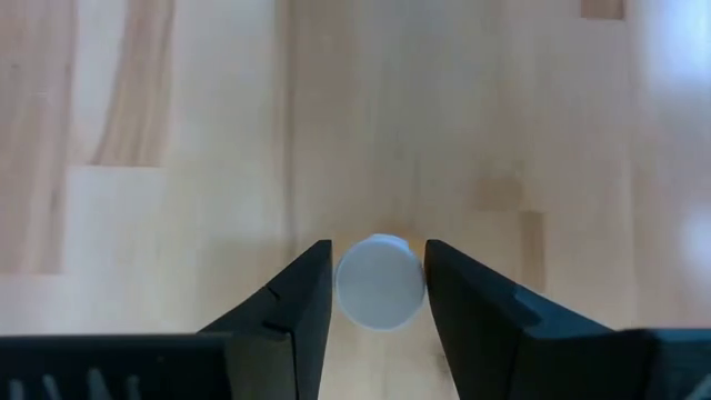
How far is the white cap seen at [380, 282] from me, looking through this camera? Round it.
Answer:
It's about 10cm away.
What depth does the camera see point [120, 177] at? Round it.
Answer:
It's roughly 16cm from the lens.
does point [181, 249] exceed 30cm in distance from the camera
Answer yes or no.
Answer:
No.
Find the distance between point [642, 98] and the camera. Round it.
Answer:
Roughly 17cm.
